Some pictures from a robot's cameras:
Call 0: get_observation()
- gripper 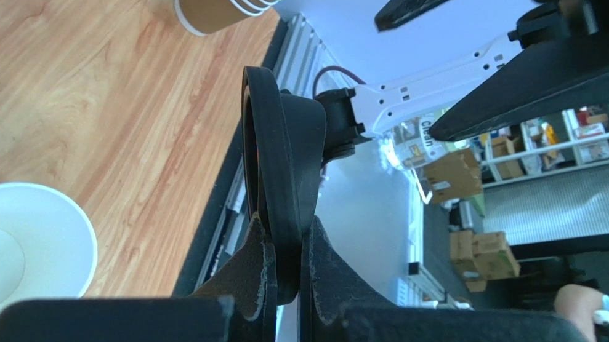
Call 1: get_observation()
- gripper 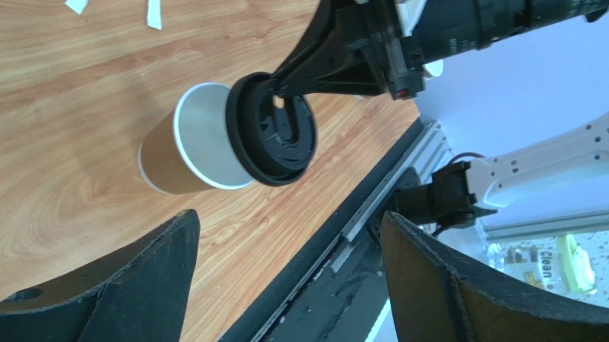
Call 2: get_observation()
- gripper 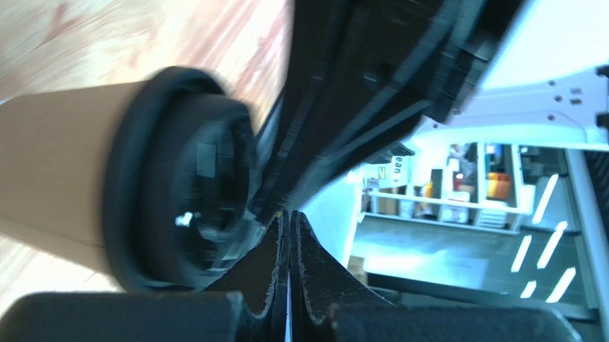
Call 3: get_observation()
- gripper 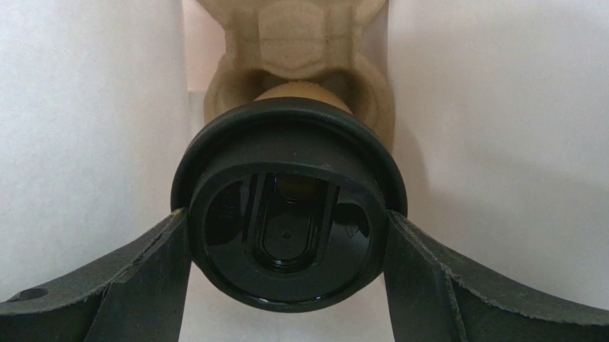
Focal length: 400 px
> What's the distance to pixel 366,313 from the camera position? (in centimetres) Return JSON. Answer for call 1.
{"result_cm": 53.7}
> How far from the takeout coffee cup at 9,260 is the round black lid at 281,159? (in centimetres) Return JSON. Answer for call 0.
{"result_cm": 29.5}
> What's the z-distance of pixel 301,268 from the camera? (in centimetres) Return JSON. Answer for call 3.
{"result_cm": 14.0}
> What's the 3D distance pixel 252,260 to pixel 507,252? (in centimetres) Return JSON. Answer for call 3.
{"result_cm": 18.5}
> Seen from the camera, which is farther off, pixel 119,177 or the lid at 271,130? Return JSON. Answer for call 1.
{"result": "pixel 119,177"}
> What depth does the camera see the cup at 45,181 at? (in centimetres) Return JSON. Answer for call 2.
{"result_cm": 12.5}
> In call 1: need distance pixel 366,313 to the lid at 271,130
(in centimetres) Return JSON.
{"result_cm": 34.9}
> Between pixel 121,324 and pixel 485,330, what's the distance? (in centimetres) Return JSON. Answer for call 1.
{"result_cm": 7.0}
